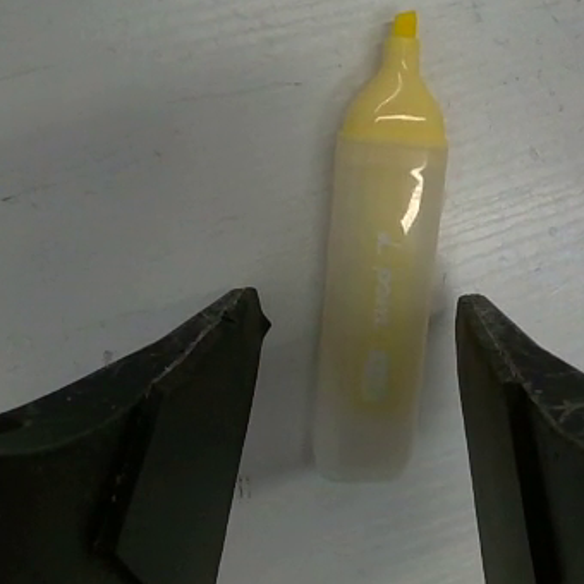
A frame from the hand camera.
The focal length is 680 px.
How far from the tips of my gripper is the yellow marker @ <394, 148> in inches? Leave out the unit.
1.4
